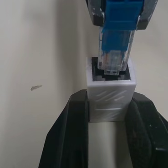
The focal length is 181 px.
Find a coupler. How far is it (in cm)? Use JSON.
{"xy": [111, 93], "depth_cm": 7.8}
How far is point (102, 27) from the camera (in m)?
0.063
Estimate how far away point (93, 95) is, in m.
0.079
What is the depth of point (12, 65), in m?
0.115
